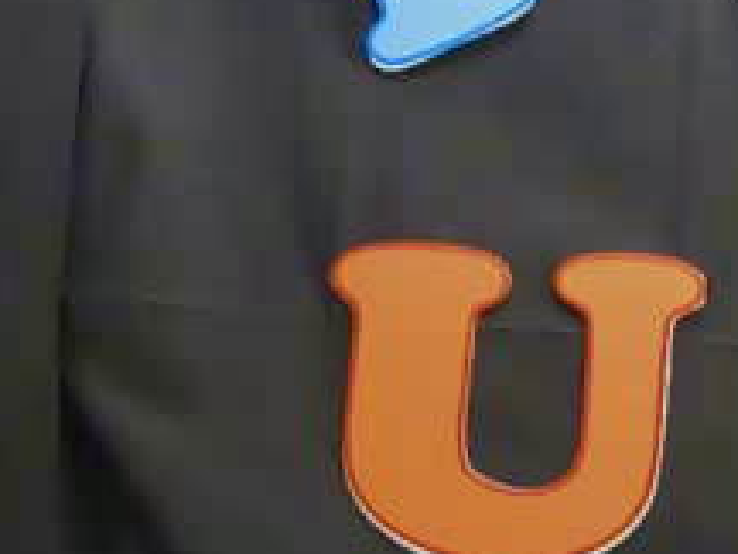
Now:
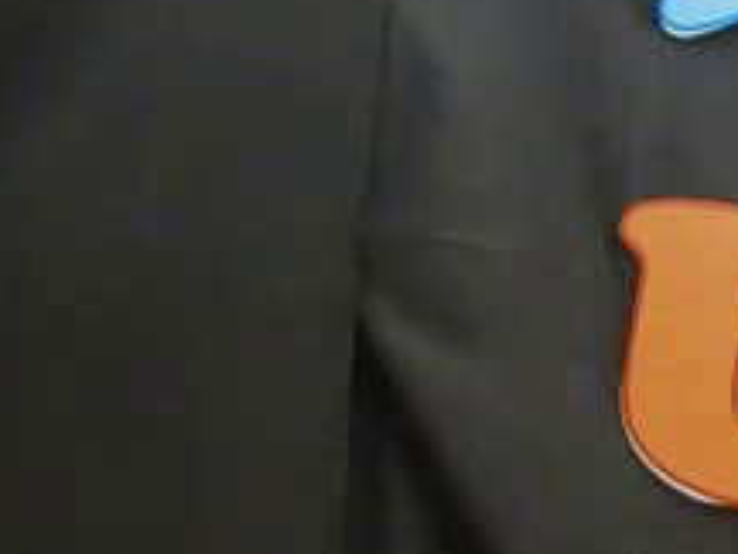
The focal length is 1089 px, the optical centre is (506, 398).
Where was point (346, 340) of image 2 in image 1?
[53, 409]
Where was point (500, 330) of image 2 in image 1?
[213, 390]
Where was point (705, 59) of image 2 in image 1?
[416, 91]
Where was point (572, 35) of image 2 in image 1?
[281, 78]
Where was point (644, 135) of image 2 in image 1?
[355, 176]
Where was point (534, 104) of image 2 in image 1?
[240, 150]
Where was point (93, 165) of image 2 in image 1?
out of view
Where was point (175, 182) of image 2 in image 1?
out of view
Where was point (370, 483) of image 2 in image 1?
out of view
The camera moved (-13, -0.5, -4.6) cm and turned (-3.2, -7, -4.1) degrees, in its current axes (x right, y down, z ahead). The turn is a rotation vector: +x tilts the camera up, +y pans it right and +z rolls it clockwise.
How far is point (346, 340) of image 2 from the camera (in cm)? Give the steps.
Same point in image 1: (53, 409)
Lens distortion: too large to triangulate
Depth by eye ~ 99.3 cm
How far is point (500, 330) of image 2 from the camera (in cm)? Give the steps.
Same point in image 1: (213, 390)
Lens distortion: too large to triangulate
Depth by eye ~ 97.6 cm
